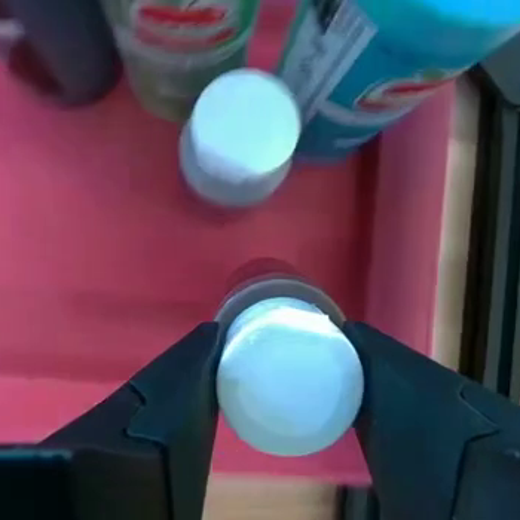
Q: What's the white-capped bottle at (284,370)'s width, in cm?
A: 2.6 cm wide.
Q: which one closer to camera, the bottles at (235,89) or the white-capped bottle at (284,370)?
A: The white-capped bottle, I think.
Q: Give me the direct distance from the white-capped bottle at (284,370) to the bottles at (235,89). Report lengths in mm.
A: roughly 70 mm
